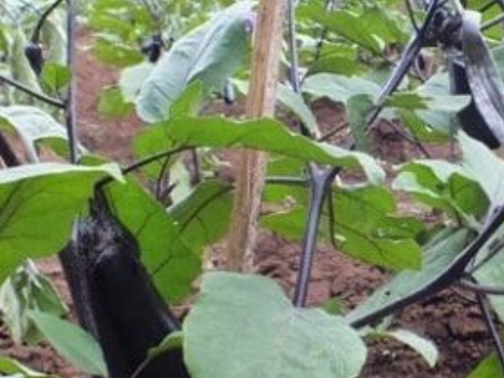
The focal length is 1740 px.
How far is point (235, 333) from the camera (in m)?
1.135
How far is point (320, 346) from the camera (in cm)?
114.3
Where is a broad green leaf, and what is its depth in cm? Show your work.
Pixel: (250, 140)
Edge pixels: (143, 132), (380, 167)
Size in pixels = √((380 - 143)² + (167 - 132)²) = 240 px
Actual size ≈ 16.5 cm
Distance = focal length · actual size / size in pixels = 1740 · 16.5 / 240 = 119.6 cm
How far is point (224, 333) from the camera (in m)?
1.130
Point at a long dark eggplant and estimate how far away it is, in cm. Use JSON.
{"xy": [130, 326], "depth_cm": 124.9}
